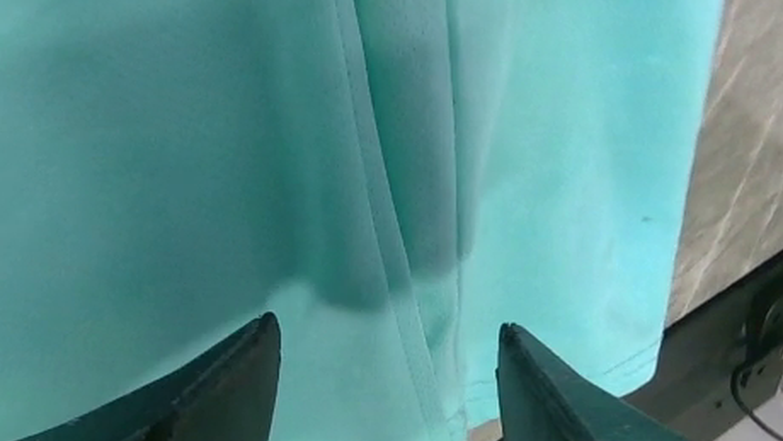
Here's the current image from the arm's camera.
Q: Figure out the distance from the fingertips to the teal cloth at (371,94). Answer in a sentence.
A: I'd put it at 5.3 cm.
